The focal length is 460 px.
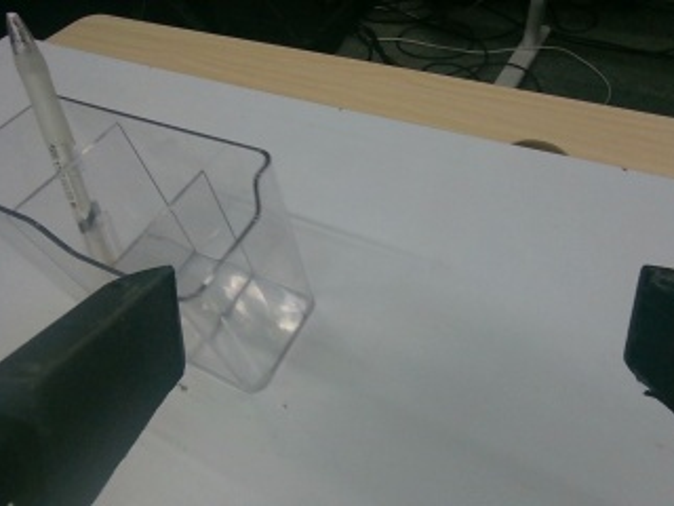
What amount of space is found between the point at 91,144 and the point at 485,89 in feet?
0.96

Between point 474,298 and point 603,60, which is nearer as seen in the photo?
point 474,298

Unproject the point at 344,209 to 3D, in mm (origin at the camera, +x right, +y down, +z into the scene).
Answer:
(5, -27, 282)

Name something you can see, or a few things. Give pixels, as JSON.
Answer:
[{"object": "box", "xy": [144, 243]}]

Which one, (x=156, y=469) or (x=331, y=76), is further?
(x=331, y=76)

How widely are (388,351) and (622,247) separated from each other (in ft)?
0.46

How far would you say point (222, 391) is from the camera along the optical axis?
0.22 meters

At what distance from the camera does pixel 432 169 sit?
0.29 m

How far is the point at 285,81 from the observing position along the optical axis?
415 mm

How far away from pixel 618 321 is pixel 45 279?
31.8 cm

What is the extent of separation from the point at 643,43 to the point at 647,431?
1.67m

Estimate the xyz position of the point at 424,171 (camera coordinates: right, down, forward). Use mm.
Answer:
(57, -52, 293)

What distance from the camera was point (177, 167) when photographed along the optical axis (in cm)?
20.4

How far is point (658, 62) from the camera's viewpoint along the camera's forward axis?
4.413ft

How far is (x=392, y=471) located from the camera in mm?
191

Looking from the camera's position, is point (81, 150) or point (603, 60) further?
point (603, 60)

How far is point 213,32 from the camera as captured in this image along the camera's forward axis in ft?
4.71

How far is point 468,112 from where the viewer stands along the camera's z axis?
1.162 ft
